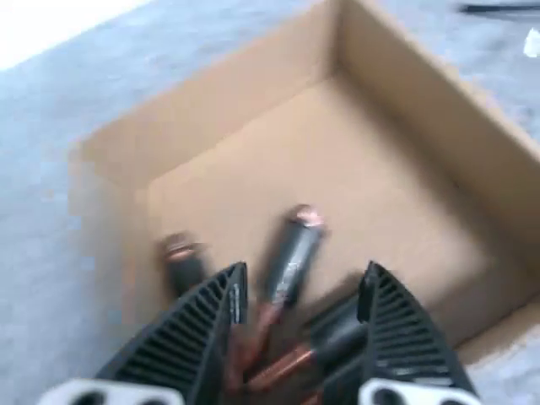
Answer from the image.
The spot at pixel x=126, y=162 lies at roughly 7.5 in from the camera.
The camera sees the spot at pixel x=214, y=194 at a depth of 8.1 in.
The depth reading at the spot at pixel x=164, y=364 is 3.3 in.
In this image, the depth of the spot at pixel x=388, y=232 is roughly 7.0 in.
